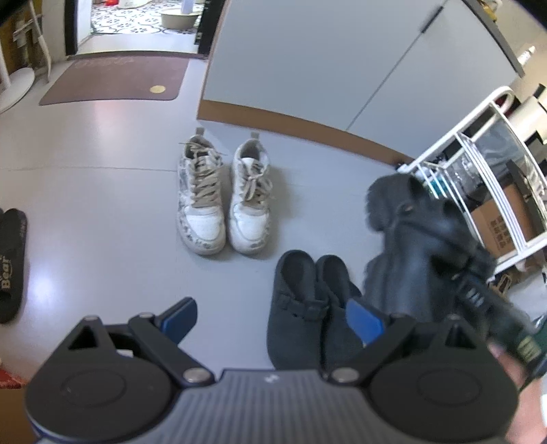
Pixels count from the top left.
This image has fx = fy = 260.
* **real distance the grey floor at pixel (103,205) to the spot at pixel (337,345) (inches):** 25.1
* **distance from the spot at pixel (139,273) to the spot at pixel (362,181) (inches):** 30.6
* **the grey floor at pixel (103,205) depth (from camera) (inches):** 20.1
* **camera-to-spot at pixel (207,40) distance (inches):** 32.8
